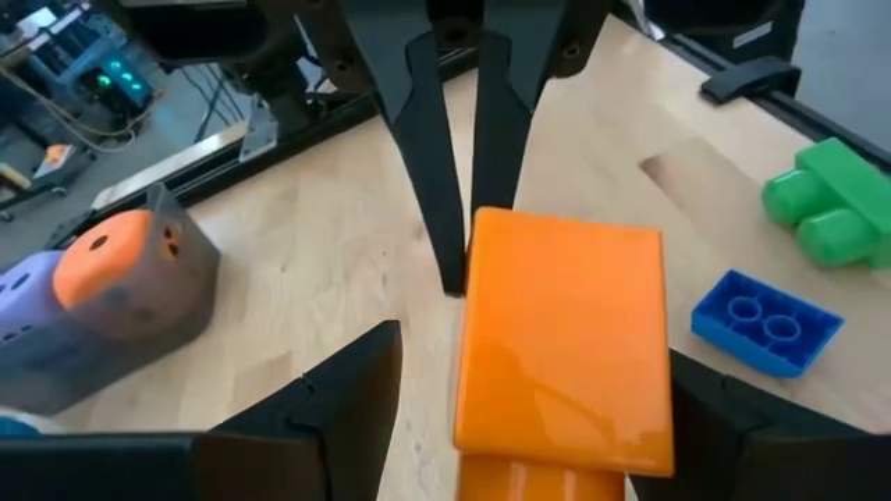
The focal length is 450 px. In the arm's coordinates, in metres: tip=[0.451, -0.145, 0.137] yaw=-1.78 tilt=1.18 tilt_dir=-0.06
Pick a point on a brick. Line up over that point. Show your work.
Brick: pixel (564, 334)
Spot straight below the gripper: (490, 333)
Offset right in the picture ~ 0.018 m
Offset up in the picture ~ -0.024 m
Picture right, in the arm's axes = (cos(yaw), sin(yaw)) = (cos(-1.78), sin(-1.78)) = (-0.208, -0.978)
Picture up, in the arm's axes = (-sin(yaw), cos(yaw)) = (0.978, -0.208)
Move = offset right * picture right + offset up * picture up = 0.018 * (-0.208, -0.978) + (-0.024) * (0.978, -0.208) = (-0.027, -0.013) m
Goal = tip + move = (0.451, -0.145) + (-0.027, -0.013) = (0.424, -0.158) m
Distance to move = sqrt((-0.027)**2 + (-0.013)**2) = 0.030 m
Lined up before moving (within 0.02 m)? 0.030 >= 0.02, so no
